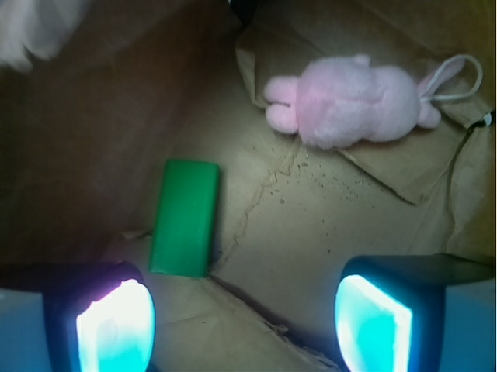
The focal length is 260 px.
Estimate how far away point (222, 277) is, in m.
0.152
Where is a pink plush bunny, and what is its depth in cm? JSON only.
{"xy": [353, 101], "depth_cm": 11.3}
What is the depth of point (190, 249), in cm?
13.7
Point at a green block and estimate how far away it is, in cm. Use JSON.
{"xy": [184, 217], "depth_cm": 14.1}
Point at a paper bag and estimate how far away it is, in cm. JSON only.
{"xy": [327, 225], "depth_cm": 14.8}
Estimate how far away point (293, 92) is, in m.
0.135
